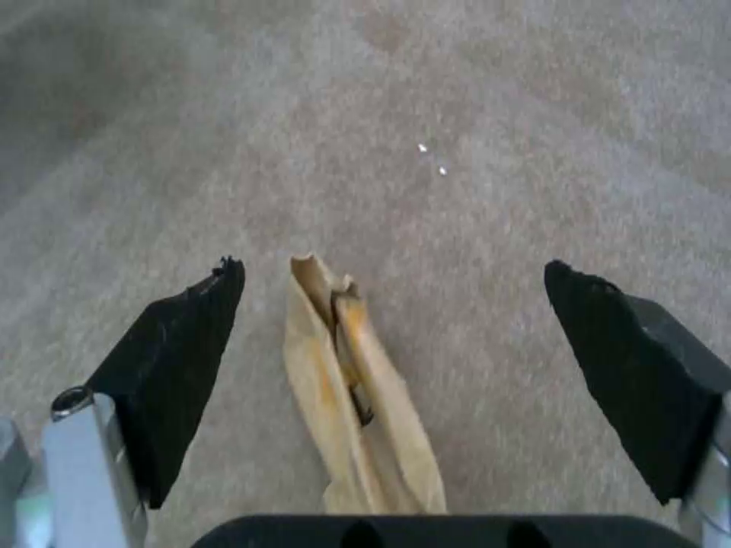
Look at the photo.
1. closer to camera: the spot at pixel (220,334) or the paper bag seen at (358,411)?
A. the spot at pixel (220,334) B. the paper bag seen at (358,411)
A.
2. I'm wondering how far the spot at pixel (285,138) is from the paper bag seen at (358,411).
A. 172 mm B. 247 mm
B.
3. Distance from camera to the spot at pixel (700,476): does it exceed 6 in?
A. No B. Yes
A.
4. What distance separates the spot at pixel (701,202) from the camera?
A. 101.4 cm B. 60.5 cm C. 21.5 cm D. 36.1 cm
D.
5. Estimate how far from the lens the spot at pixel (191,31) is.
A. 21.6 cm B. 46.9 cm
B.
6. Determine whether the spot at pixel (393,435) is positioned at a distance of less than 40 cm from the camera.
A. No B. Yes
B.
